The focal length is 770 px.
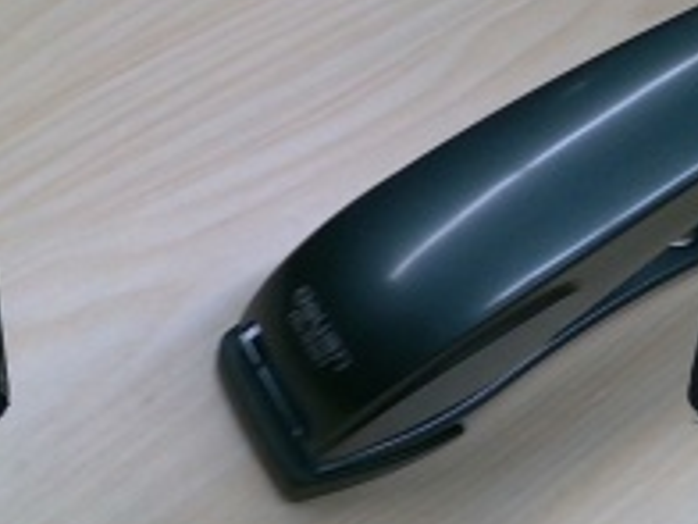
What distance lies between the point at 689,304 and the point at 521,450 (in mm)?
73

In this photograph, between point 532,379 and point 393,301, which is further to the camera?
point 532,379

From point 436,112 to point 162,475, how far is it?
0.15 m

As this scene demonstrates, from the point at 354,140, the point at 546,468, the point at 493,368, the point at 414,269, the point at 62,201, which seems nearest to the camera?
the point at 414,269

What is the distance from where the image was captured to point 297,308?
6.37 inches

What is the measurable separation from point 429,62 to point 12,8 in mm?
148

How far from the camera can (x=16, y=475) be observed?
0.19 metres

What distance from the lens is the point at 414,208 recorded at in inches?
6.11

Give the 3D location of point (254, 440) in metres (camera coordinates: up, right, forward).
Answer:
(-0.046, -0.025, 0.199)

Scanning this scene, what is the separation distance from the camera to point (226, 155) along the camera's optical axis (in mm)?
244

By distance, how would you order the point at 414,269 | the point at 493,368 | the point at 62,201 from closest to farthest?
1. the point at 414,269
2. the point at 493,368
3. the point at 62,201

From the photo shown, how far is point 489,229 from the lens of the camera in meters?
0.15

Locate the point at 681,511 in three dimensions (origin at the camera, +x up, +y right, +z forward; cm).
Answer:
(-6.4, 8.5, 20.5)

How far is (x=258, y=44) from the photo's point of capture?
26.9cm

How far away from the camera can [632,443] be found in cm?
21.2

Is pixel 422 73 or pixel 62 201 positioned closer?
pixel 62 201

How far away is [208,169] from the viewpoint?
9.48 inches

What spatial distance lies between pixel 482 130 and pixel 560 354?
0.09 meters

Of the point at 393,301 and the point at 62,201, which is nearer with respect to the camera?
the point at 393,301

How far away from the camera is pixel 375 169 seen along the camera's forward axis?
24.9 cm

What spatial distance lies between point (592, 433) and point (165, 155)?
0.15 metres

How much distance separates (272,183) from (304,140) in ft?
0.07

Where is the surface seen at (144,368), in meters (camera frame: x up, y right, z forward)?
(-0.029, -0.056, 0.206)
